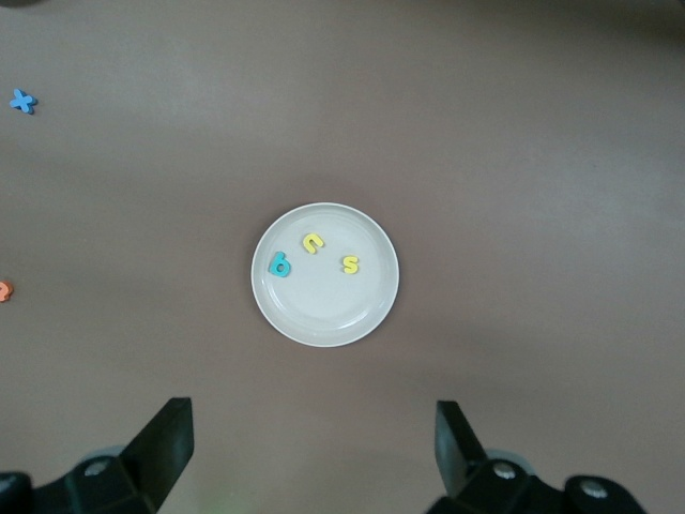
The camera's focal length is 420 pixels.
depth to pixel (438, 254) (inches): 22.9
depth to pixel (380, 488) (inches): 25.2
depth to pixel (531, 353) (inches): 23.9
